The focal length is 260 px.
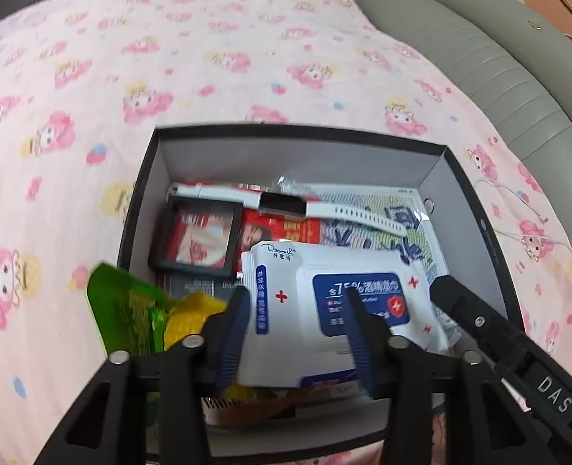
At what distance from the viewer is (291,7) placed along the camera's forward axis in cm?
57.0

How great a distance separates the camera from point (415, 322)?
6.63 inches

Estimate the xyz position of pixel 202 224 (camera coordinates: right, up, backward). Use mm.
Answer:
(-74, 7, -218)

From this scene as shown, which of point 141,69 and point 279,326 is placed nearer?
point 279,326

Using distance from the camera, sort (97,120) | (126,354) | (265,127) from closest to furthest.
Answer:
(126,354) → (265,127) → (97,120)

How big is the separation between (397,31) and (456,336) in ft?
2.95

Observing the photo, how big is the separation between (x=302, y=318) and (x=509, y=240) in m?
0.40

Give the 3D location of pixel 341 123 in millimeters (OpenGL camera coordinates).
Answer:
(83, 163, -353)

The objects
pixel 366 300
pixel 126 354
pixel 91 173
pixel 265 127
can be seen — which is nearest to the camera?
pixel 126 354

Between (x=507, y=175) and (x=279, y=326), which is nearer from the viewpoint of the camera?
(x=279, y=326)

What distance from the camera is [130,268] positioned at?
14.1 cm

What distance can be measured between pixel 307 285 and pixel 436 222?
195mm

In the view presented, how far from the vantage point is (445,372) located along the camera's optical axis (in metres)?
0.06

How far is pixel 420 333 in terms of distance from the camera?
16.4 cm

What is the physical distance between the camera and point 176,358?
68 millimetres

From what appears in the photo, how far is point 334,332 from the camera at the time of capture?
0.465 ft

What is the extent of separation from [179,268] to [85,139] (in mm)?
226

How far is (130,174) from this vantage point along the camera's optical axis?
0.24 metres

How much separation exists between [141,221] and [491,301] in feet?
1.00

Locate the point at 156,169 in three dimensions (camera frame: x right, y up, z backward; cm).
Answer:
(-10.9, 5.2, -19.0)

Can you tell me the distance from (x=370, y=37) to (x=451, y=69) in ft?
0.80

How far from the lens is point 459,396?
2.01 inches

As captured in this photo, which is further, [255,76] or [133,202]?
[255,76]
